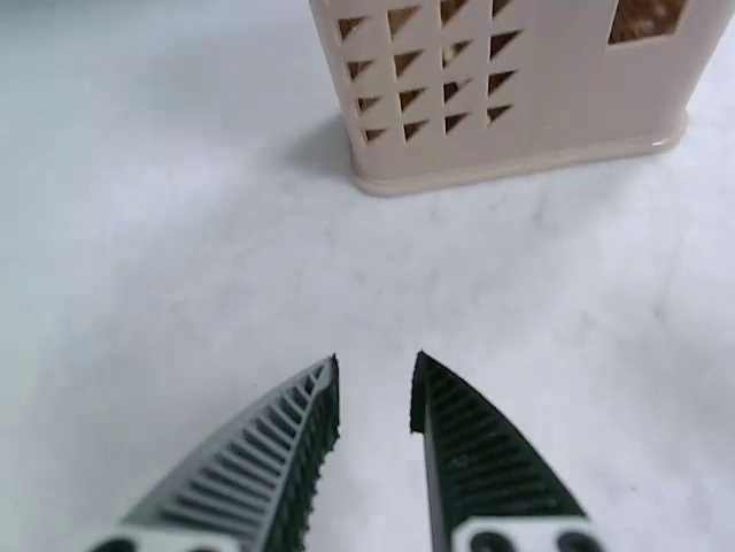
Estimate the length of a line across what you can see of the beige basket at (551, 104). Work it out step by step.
Actual size ~ 13.1 cm
Edge pixels: (338, 98), (689, 98)
Size in the image = 689 - 338 = 351 px
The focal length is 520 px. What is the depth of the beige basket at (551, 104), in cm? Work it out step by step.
Distance from the camera = focal length * actual size / size in the image = 520 * 13.1 / 351 = 19.4 cm
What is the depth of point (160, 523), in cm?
7.8
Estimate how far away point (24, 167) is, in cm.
27.3
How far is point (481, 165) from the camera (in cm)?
21.0
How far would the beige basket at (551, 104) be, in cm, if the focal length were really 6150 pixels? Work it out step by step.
Distance from the camera = focal length * actual size / size in the image = 6150 * 13.1 / 351 = 229.5 cm
